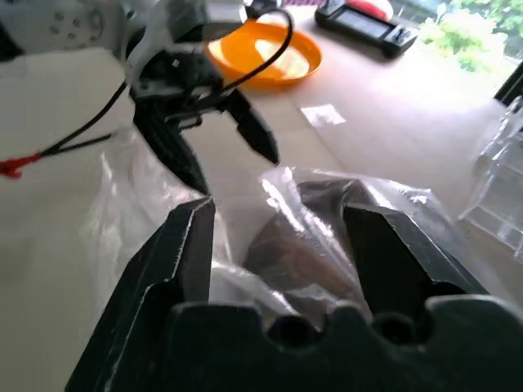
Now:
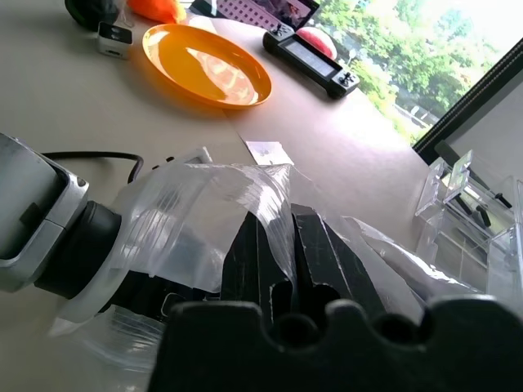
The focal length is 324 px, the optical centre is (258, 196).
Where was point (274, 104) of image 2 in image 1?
[328, 71]
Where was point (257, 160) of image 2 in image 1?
[312, 123]
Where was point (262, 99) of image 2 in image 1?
[313, 69]
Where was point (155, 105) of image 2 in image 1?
hidden
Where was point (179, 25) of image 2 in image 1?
hidden
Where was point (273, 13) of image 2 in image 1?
out of view
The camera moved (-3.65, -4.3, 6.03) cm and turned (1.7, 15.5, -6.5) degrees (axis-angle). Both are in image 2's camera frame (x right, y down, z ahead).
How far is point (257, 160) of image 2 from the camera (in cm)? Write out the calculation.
Match in image 1: (312, 123)
Lens distortion: small
Corrected for the turn = (312, 123) rotated by (-1.7, -15.5, 6.5) degrees = (231, 135)
Disparity in x = 231 - 257 = -26 px
Pixels from centre = 231 - 258 = -27 px
Depth = (focal length * move right - pixels from centre * move ahead) / disparity = (324 * (-3.65) - (-27) * 6.03) / (-26) = (-1182.6 - (-162.81)) / (-26) = -1019.79 / (-26) = 39.2 cm
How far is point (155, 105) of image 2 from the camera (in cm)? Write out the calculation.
Match in image 1: hidden, so can't triangulate
Depth: about 37.4 cm
